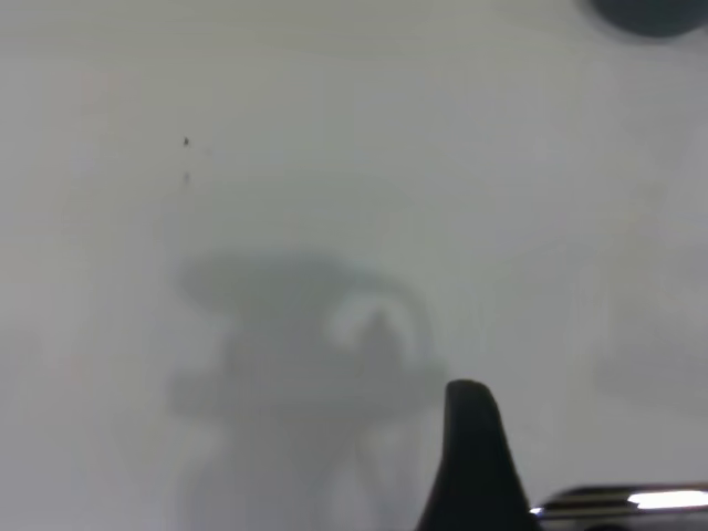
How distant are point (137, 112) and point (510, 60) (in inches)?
9.11

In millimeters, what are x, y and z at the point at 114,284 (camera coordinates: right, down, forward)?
(-147, 7, 407)

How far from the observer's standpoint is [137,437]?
15.89 inches

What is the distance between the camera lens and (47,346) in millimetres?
404

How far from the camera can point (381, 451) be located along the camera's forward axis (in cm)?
40.9

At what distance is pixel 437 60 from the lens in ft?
1.390

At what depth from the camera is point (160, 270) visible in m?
0.409

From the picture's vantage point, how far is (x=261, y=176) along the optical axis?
0.414 metres

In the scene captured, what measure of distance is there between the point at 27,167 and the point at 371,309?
0.222m

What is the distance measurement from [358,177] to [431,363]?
0.402 ft

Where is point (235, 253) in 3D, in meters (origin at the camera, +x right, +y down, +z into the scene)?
(-0.077, -0.012, 0.411)

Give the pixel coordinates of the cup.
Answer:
(652,13)

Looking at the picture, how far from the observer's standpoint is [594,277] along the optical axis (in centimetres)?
42.0

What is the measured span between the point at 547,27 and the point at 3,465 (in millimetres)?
421

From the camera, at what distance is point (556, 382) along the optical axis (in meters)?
0.415
